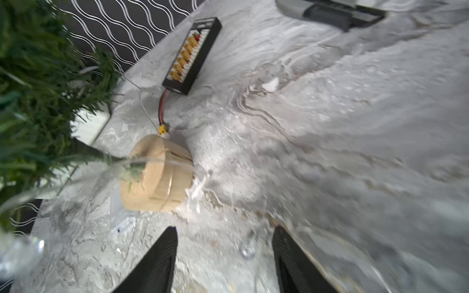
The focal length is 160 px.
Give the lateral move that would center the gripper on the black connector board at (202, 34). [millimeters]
49 mm to the left.
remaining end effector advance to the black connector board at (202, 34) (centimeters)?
29.9 cm.
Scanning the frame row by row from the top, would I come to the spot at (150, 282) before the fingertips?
No.
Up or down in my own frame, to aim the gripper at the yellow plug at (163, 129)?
Down.
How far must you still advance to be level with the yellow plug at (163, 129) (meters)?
0.207 m.
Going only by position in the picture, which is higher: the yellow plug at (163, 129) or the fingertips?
The yellow plug at (163, 129).
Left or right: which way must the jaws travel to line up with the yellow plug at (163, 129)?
Left.
